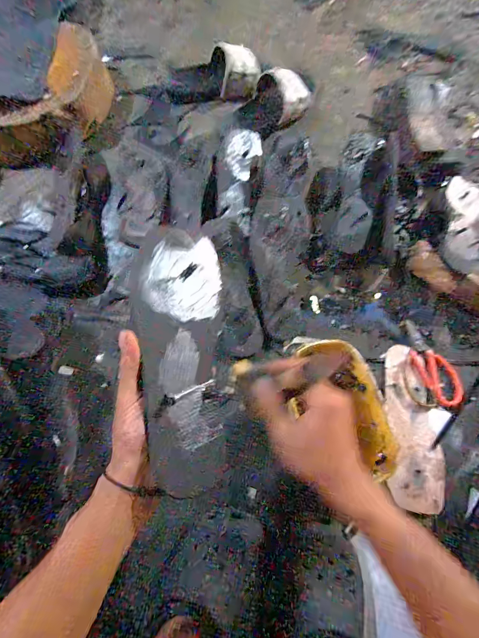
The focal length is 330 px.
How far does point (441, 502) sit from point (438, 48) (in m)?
0.986

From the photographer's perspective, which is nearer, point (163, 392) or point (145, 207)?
point (163, 392)

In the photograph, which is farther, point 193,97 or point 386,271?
point 193,97

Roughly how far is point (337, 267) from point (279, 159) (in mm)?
248

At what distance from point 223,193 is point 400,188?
34.0 centimetres

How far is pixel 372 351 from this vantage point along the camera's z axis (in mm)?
574

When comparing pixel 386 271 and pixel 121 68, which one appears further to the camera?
pixel 121 68

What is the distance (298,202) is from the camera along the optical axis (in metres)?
0.641

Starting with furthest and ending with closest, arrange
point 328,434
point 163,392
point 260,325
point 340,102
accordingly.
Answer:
point 340,102
point 260,325
point 328,434
point 163,392

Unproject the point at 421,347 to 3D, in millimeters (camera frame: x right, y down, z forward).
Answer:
(312, 49, 564)

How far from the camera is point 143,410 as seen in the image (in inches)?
11.30

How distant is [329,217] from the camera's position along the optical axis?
635 millimetres

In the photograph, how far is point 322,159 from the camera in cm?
64.7

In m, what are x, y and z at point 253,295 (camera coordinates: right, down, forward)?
(0.024, -0.042, 0.580)

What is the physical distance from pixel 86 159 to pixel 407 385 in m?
0.722

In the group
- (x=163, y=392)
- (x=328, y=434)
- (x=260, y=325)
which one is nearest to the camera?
(x=163, y=392)

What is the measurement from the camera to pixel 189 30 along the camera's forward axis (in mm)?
867

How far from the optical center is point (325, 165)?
2.112 ft

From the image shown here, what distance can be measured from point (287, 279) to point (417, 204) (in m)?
0.289

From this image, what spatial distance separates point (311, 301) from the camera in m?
0.606

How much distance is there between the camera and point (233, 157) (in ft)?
2.153

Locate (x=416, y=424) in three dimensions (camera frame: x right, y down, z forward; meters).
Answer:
(0.280, 0.166, 0.521)

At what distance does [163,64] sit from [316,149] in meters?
0.416
